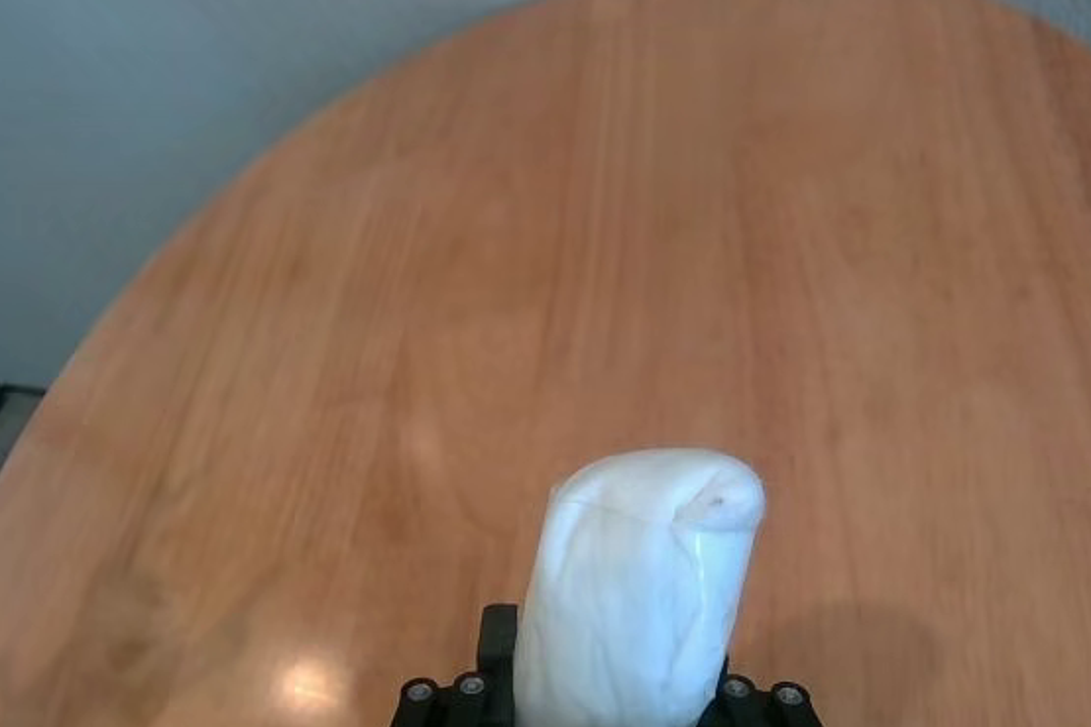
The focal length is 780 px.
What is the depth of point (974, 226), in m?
0.262
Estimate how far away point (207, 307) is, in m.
0.456
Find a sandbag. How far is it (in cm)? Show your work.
Position in the image: (635, 572)
Endpoints: (525, 596), (730, 644)
Apparent size = sqrt((730 - 525)^2 + (644 - 596)^2) = 211 px
True size: about 3.8 cm
Distance from the camera = focal length * true size / apparent size = 780 * 3.8 / 211 = 14.0 cm
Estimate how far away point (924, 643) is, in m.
0.206
